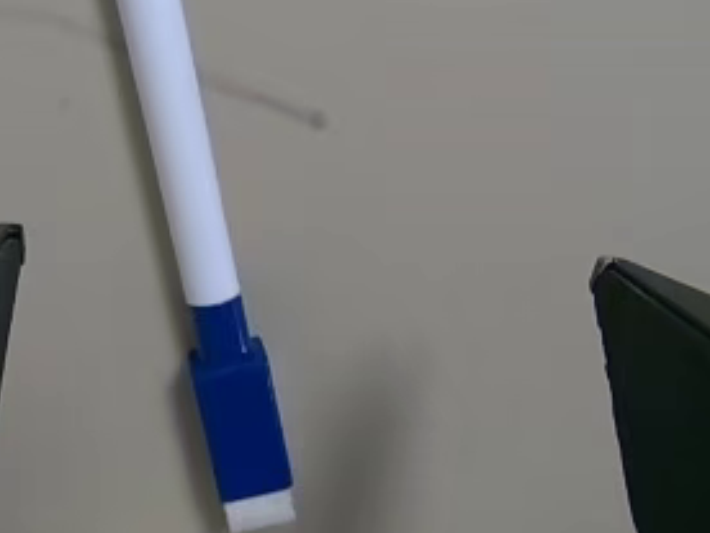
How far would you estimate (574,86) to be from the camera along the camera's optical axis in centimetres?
18.8

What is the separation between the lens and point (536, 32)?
0.183 metres

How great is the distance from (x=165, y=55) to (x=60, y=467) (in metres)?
0.079

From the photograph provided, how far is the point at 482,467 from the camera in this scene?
207mm

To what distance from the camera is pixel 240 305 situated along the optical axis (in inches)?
7.12

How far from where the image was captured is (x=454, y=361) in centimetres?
19.8

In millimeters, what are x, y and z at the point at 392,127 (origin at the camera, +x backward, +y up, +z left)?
(-182, 25, -6)

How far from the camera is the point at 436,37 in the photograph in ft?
0.586

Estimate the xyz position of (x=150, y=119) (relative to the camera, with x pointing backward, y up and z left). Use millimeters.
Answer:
(-167, 25, 34)

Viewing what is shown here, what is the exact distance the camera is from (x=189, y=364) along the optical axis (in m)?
0.183

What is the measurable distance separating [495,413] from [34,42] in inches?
4.37

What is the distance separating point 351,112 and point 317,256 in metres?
0.027

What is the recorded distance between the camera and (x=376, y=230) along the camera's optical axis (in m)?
0.187

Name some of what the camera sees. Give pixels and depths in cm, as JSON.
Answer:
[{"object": "blue-capped marker", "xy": [178, 168], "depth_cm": 16.9}]

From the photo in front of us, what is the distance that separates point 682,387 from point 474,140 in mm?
84
